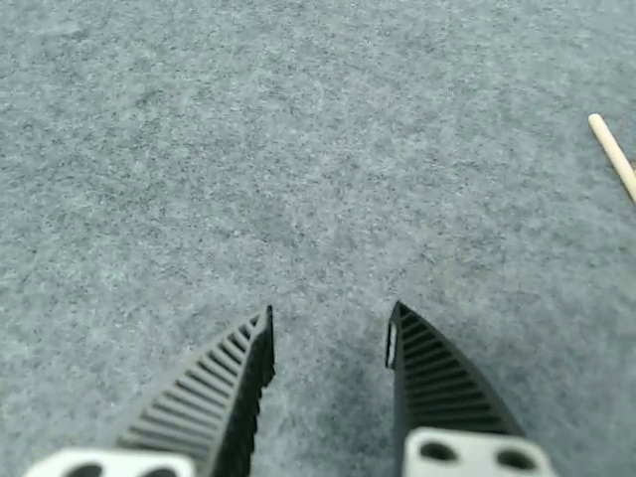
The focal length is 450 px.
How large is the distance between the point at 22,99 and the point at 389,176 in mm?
201

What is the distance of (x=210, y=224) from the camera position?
0.670ft

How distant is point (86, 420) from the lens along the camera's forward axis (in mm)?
164

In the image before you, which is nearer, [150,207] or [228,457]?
[228,457]

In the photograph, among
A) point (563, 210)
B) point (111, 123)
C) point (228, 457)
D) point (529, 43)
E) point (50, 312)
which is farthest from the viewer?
point (529, 43)

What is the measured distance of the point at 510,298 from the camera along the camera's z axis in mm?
184

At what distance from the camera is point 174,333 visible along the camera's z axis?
0.590 feet

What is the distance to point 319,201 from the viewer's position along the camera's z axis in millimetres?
210

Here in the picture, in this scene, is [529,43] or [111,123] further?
[529,43]

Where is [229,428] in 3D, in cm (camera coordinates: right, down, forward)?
(-1.7, 3.6, 8.5)

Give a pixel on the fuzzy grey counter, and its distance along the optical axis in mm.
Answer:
(249,149), 225 mm

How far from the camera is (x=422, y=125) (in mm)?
231

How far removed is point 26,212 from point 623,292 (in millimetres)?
263

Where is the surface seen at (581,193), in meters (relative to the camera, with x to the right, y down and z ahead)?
(0.122, -0.021, 0.209)

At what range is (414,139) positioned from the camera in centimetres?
22.7

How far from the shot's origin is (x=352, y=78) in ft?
0.820

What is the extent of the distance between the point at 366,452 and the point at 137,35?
0.840 ft

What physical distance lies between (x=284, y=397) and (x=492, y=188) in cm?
13.3
